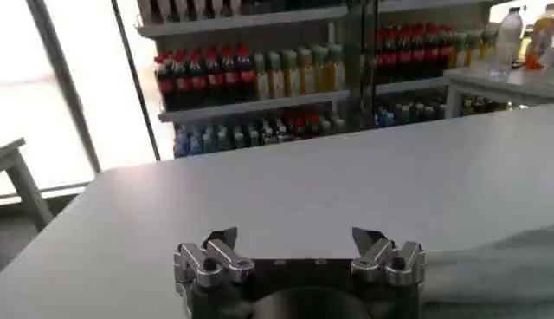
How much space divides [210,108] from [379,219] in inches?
41.79

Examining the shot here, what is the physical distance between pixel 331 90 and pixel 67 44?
5.192ft

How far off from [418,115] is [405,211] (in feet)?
4.167

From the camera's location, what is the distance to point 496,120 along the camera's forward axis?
0.616 meters

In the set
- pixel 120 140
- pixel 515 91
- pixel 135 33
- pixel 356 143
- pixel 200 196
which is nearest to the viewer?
pixel 200 196

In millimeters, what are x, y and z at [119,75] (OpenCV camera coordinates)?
(-998, -548, 1784)

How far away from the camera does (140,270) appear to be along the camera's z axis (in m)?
0.310

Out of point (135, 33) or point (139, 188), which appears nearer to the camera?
point (139, 188)

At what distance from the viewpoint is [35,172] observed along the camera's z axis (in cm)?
197.1

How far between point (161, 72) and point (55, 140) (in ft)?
3.980

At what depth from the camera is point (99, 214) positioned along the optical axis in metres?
0.423

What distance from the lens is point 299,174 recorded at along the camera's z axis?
478mm

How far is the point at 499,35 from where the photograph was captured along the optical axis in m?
1.003

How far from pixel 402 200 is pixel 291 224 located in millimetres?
154

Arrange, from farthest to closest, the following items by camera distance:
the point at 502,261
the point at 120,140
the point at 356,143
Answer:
the point at 120,140, the point at 356,143, the point at 502,261

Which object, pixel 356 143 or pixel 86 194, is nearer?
pixel 86 194

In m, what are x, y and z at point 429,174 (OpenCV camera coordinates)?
(0.234, 0.018, 0.437)

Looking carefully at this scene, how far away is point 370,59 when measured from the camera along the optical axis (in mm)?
1200

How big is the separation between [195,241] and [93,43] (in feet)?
6.137

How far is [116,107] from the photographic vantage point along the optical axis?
1855 mm

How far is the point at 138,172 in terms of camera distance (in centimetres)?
55.4

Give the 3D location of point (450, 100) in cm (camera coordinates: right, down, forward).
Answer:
(77.4, -27.8, 127.1)

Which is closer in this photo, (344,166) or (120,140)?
(344,166)
